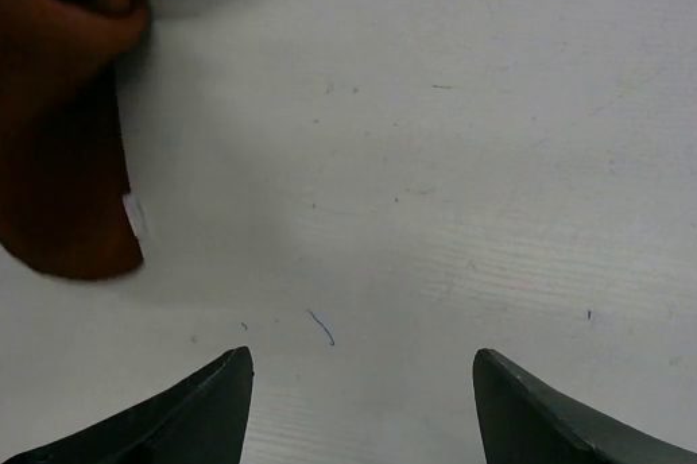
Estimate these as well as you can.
Q: How far is the towel at (24, 41) beyond where the jaws currently end, along the gripper axis?
A: about 16.5 centimeters
Q: How far laterally do the gripper fingers have to travel to be aligned with the towel at (24, 41)?
A: left: 15.7 centimeters
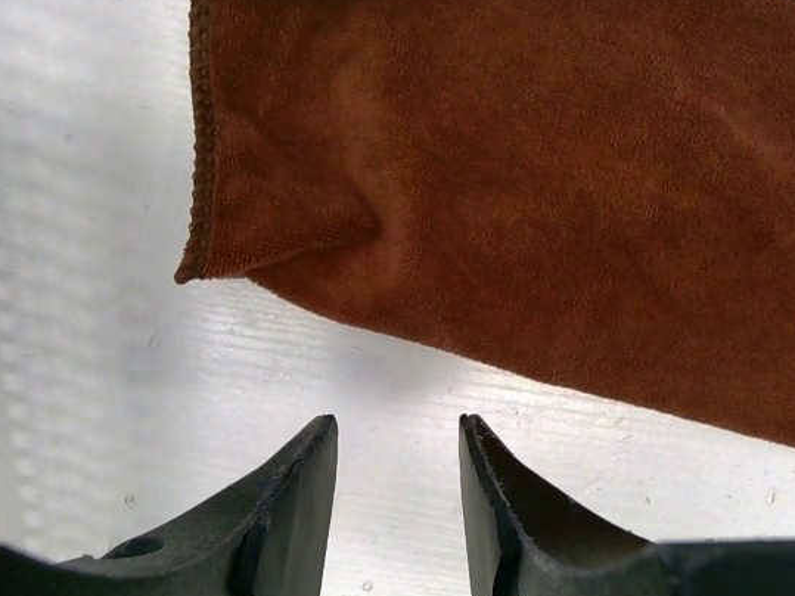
Q: How far is the cloth at (601, 182) beyond where the jaws currently end, along the gripper axis?
A: about 7.0 centimeters
Q: How far laterally do the gripper fingers have to travel to be aligned with the cloth at (601, 182)?
A: right: 6.1 centimeters
